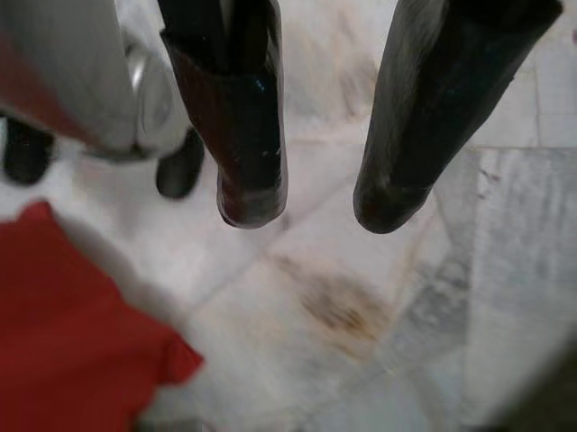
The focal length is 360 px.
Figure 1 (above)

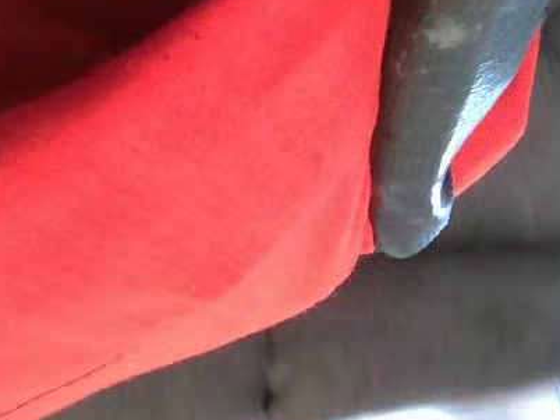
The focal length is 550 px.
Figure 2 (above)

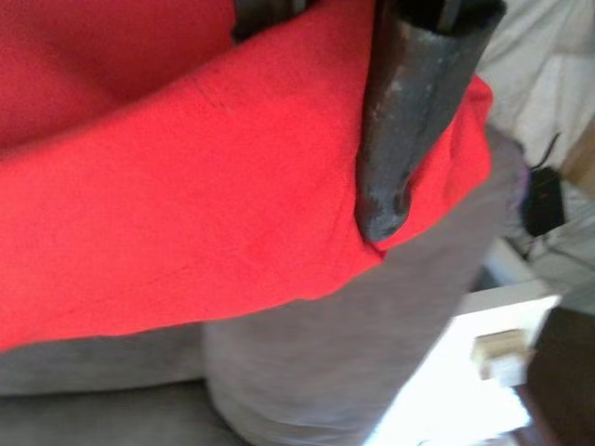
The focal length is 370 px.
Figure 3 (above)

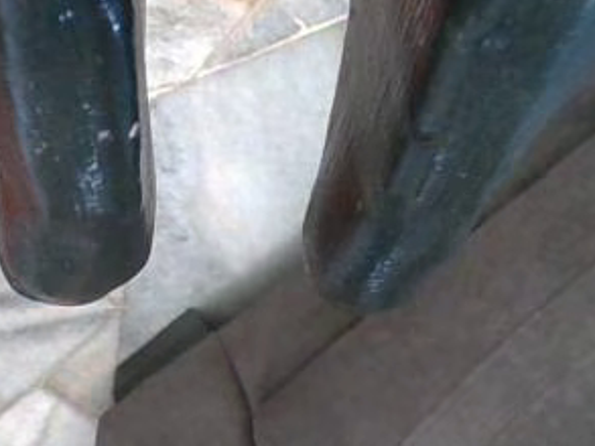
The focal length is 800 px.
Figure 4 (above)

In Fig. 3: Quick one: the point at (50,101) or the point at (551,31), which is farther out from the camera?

point at (551,31)

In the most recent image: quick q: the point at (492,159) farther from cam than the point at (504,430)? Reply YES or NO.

NO

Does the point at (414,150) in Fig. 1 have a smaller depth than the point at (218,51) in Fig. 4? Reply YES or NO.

YES

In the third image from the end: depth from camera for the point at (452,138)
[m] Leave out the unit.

0.064

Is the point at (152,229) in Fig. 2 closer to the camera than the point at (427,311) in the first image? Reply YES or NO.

YES

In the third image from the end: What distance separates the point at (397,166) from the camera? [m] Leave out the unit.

0.069

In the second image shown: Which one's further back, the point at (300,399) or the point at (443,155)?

point at (300,399)

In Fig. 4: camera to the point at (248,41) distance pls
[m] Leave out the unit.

0.776

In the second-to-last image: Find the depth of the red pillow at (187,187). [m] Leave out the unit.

0.062

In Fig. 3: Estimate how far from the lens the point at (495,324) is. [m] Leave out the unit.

0.801

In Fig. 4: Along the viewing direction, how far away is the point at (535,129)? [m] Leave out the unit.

0.070

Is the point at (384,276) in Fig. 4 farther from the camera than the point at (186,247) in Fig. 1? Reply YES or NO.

NO

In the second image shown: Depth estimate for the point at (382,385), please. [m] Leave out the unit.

0.674

